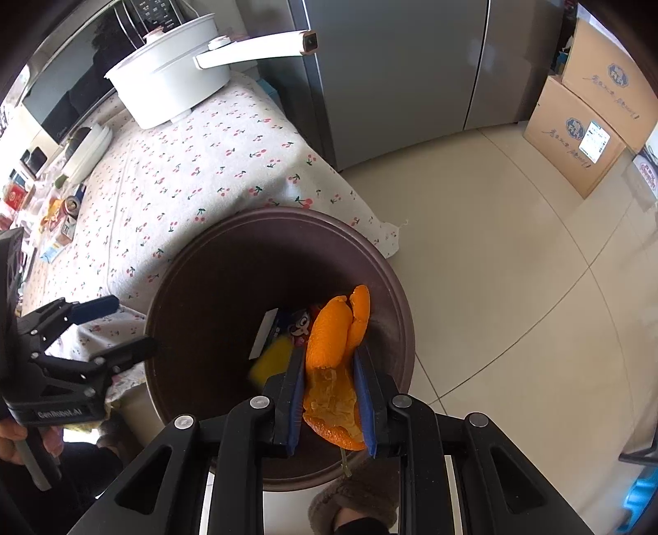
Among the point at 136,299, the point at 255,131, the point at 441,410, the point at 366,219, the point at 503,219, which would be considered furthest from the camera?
the point at 503,219

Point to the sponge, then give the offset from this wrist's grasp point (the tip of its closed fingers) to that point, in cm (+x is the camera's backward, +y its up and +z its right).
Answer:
(273, 356), offset (-22.9, -6.2, -8.6)

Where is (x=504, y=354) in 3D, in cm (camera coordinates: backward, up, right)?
(-41.5, -13.2, 35.2)

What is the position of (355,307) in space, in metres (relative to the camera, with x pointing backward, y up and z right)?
(-0.123, -0.009, 0.012)

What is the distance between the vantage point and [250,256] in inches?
10.96

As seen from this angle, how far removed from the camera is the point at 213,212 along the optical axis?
211 mm

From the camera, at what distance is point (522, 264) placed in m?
0.46

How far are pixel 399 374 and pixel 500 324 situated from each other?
39.5 centimetres

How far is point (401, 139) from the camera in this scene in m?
0.51

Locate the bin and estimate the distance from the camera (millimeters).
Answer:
(386, 280), 197 millimeters

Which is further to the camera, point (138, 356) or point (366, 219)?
point (366, 219)

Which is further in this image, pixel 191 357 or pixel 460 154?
pixel 460 154

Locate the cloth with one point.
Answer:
(197, 164)

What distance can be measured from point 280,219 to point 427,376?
37.7 cm

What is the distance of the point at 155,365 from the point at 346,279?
22.5cm

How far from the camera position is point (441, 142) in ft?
1.93

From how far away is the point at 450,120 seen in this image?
0.50 metres

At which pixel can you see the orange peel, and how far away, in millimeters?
[333, 341], 107 millimeters

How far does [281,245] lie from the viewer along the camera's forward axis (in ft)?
0.89

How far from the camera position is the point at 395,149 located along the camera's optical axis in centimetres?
53.6

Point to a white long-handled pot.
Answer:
(168, 90)

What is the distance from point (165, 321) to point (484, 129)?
0.96 meters

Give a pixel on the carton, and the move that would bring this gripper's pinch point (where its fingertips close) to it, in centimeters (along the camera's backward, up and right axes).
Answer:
(264,333), offset (-29.0, -4.0, -11.5)
